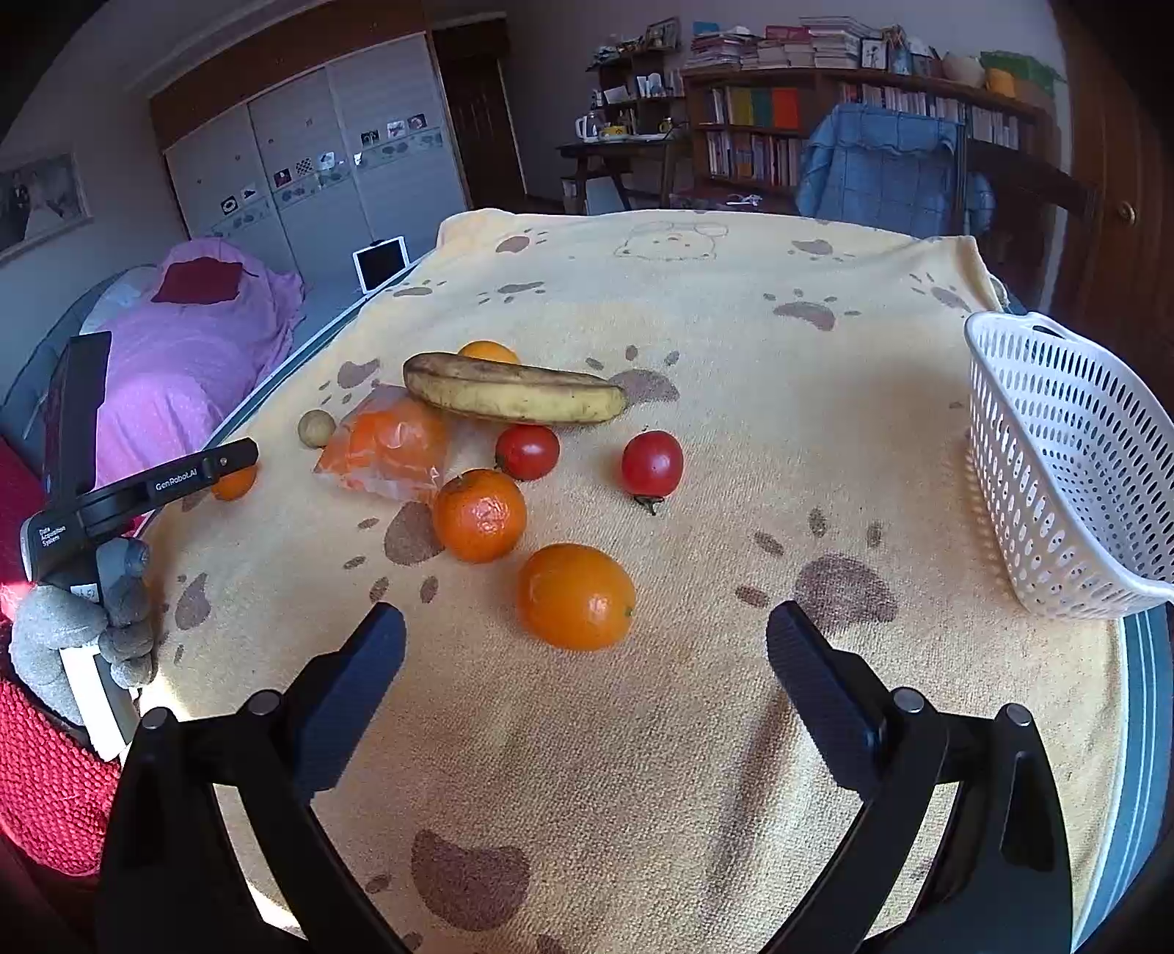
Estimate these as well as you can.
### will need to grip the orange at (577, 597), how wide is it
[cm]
3.9 centimetres

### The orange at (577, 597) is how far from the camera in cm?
13.9 centimetres

